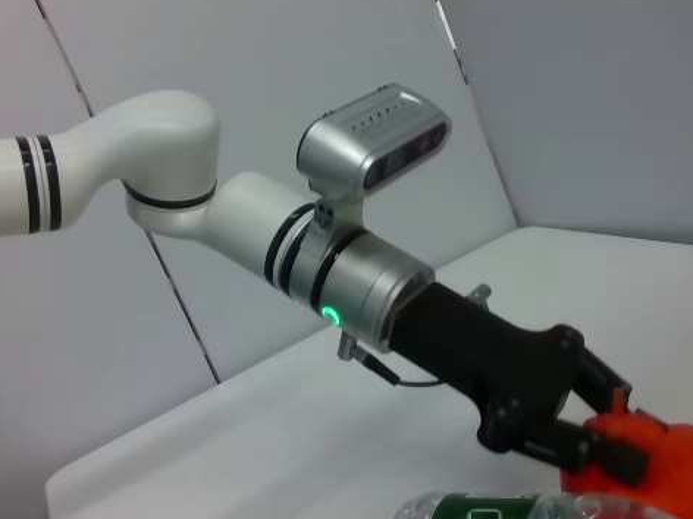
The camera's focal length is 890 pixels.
Given pixel column 191, row 220 and the orange at column 679, row 468, return the one closer to the camera.

The orange at column 679, row 468.

distance camera pixel column 157, row 125

20.6 inches.

Looking at this photo, what's the depth of pixel column 250, row 453?

29.8 inches.

Judging from the image, how far is pixel column 107, row 32 from the orange at column 679, row 468?

26.4 inches.

What's farther from the viewpoint: pixel column 400, row 370 or pixel column 488, row 274?

Pixel column 488, row 274.

Distance of pixel column 107, row 32 from the lens?

34.4 inches.

